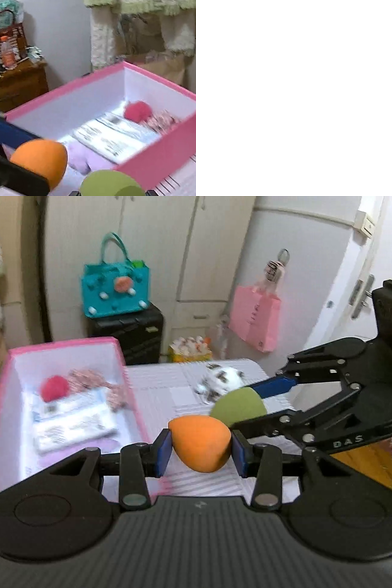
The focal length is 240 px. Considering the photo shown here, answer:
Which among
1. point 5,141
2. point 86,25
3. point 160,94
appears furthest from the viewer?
point 86,25

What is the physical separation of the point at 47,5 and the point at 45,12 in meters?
0.05

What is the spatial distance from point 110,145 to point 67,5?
1.38 m

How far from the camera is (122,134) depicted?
0.40 meters

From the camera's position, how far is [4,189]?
0.39 metres

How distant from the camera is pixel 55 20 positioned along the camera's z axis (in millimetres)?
1555

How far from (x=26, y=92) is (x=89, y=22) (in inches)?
28.60

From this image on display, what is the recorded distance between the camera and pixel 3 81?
45.61 inches

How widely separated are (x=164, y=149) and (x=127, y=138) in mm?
72

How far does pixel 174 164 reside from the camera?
1.226 ft

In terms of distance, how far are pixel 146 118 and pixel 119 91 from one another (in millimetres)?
108

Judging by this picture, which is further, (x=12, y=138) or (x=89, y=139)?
(x=89, y=139)

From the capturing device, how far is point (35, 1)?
1432mm

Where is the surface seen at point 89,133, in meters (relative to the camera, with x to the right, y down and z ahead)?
(-0.015, 0.059, 0.411)

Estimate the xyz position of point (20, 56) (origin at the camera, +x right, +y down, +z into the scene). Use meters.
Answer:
(-0.407, -0.233, 1.265)

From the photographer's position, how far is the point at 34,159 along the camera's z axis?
15.9 cm

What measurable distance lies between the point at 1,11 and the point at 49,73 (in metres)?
0.59

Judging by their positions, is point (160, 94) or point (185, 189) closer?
point (185, 189)

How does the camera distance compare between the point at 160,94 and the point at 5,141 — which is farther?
the point at 160,94

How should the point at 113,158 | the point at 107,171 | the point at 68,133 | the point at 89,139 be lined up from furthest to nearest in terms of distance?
the point at 68,133 > the point at 89,139 > the point at 113,158 > the point at 107,171

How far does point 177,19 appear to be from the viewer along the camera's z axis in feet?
3.96

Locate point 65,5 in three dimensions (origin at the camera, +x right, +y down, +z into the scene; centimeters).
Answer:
(-21.3, -61.3, 154.2)

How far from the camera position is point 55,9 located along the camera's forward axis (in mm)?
1518
